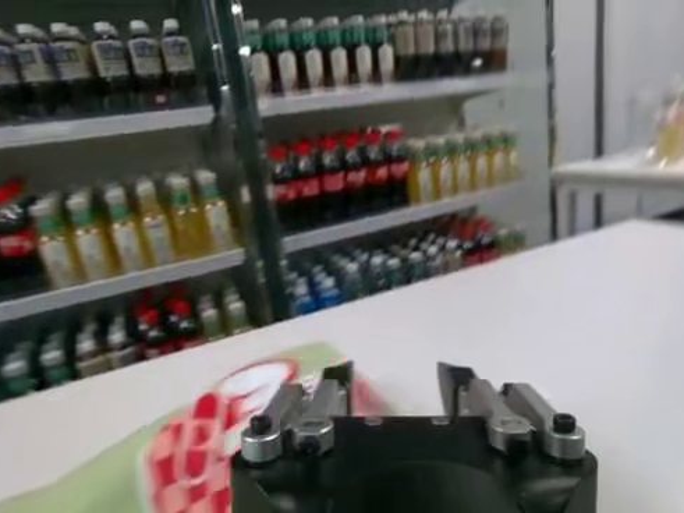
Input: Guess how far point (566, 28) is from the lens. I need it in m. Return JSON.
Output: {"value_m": 2.4}
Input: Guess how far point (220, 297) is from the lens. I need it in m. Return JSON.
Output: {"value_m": 1.3}
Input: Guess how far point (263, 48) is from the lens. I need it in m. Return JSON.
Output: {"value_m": 1.2}
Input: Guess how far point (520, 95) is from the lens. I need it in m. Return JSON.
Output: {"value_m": 1.5}
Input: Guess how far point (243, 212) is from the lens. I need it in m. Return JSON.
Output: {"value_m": 1.1}
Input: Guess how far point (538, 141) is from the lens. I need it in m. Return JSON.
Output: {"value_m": 1.5}
